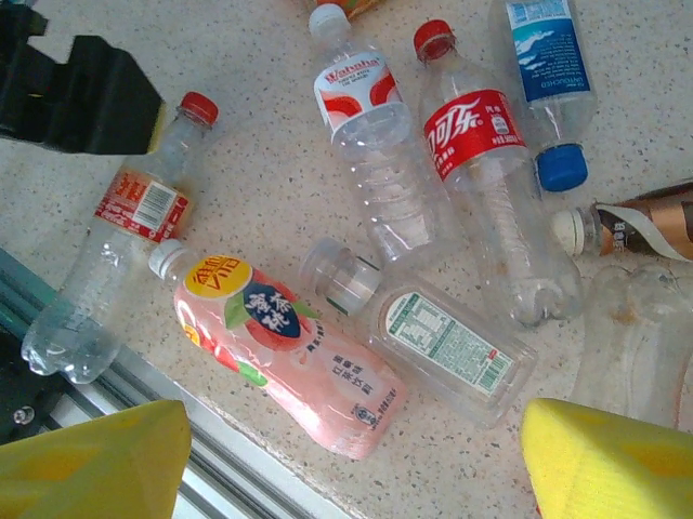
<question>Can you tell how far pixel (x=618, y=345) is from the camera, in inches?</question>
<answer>11.5 inches.</answer>
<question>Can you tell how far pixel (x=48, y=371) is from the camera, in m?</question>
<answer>0.309 metres.</answer>
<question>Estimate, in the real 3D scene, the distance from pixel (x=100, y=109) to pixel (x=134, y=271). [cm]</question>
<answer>15.6 centimetres.</answer>
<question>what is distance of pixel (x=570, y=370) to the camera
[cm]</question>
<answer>29.3 centimetres.</answer>
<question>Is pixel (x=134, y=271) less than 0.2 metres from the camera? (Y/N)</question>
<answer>N.</answer>
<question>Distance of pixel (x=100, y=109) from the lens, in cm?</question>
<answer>22.3 centimetres.</answer>
